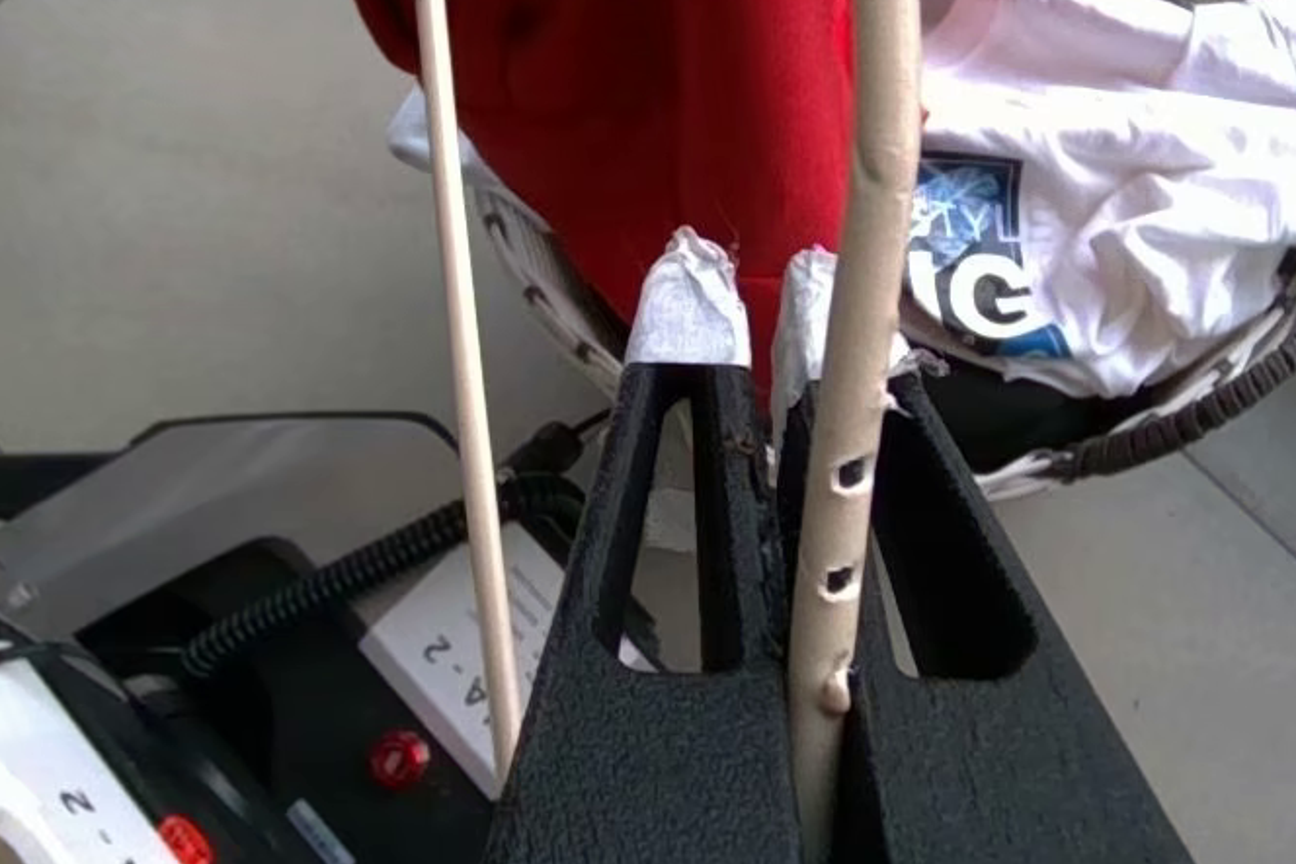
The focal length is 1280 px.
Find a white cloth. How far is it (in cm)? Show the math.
Location: (1170, 141)
Edges: (1123, 394), (1189, 9)
Size in pixels = √((1189 - 1123)² + (394 - 9)²) = 391 px
Actual size ≈ 17.1 cm
Depth = focal length · actual size / size in pixels = 1280 · 17.1 / 391 = 56.0 cm
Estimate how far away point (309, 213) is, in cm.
95.4
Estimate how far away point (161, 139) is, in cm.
98.0
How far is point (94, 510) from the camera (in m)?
0.660
